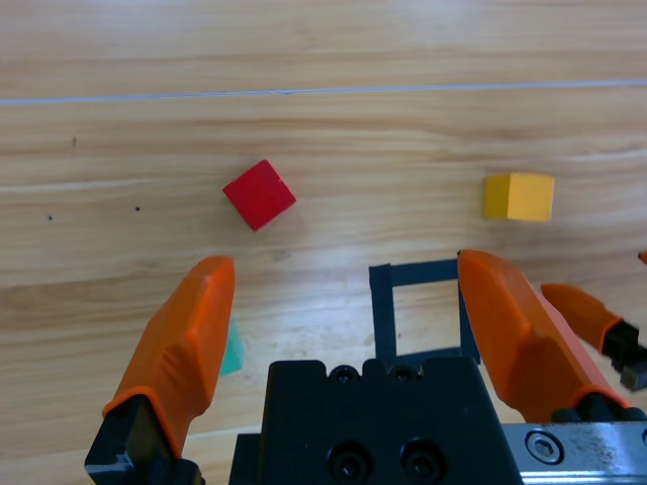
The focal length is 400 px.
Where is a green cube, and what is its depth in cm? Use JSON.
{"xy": [234, 349], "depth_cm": 30.3}
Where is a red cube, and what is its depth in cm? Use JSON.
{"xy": [261, 194], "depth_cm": 29.6}
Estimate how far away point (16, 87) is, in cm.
30.5
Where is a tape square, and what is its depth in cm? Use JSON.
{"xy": [381, 313], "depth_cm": 35.6}
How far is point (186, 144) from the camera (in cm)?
32.5
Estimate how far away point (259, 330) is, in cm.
34.1
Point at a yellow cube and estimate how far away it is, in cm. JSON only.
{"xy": [519, 196], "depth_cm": 32.6}
